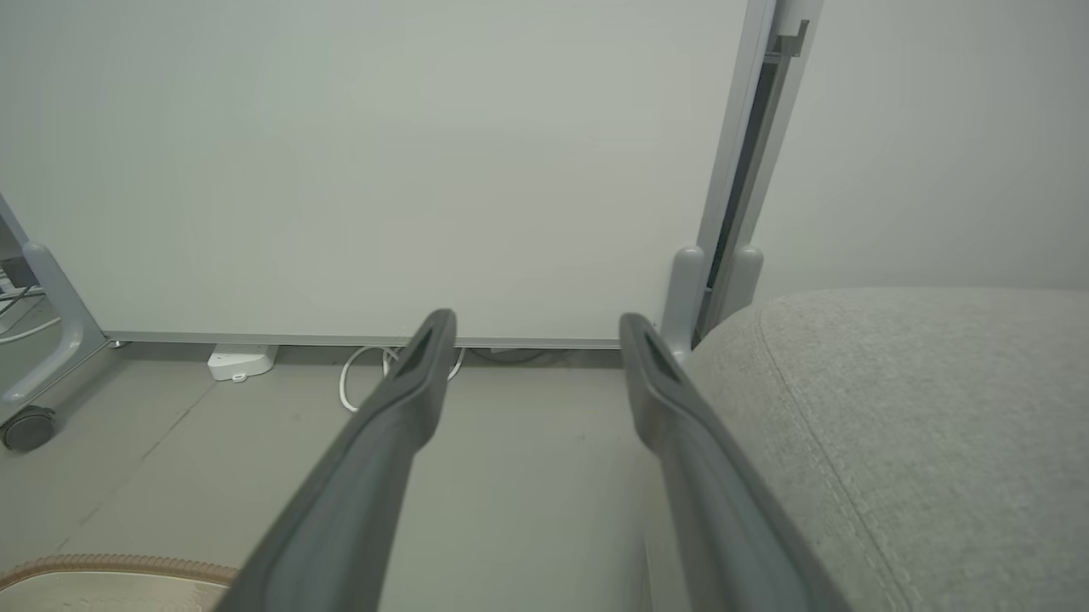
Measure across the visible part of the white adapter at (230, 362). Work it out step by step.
Real size ≈ 10.3 cm
Edge pixels: (207, 362), (274, 362)
Size in pixels = 274 − 207 = 67 px
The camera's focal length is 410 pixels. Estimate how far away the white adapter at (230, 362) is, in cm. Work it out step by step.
Distance = focal length × real size / size in pixels = 410 × 10.3 / 67 = 63.0 cm
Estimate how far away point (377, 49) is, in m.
0.43
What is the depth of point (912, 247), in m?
0.54
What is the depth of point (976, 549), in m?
0.13
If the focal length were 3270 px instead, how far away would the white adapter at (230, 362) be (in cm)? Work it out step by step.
Distance = focal length × real size / size in pixels = 3270 × 10.3 / 67 = 502.7 cm
